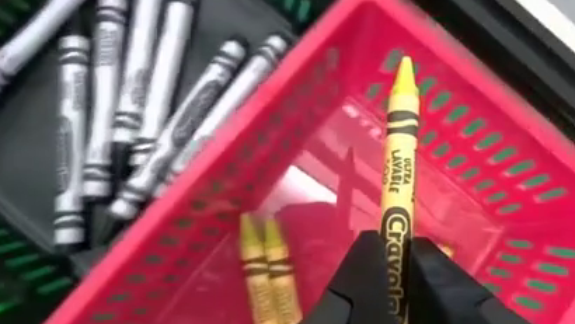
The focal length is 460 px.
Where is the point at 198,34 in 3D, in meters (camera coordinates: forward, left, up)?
(0.209, 0.038, 0.056)

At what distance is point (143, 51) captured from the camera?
7.78 inches

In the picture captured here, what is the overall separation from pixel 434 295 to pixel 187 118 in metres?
0.140

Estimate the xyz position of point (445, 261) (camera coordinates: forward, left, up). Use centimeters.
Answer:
(8.5, -3.1, -1.9)

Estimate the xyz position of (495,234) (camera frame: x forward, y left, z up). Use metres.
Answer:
(0.191, -0.093, -0.033)

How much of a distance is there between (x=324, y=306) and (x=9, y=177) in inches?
6.82

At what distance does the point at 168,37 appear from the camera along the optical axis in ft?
0.653

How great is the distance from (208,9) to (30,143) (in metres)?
0.093

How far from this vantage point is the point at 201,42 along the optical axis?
8.22 inches

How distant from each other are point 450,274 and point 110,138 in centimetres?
15.1

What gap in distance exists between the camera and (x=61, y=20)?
0.199m

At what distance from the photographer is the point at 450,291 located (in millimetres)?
72

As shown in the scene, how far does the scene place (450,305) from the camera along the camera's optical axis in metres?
0.067

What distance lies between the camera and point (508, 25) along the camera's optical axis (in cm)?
19.1

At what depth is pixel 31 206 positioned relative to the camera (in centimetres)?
19.4

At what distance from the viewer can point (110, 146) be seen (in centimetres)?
18.9
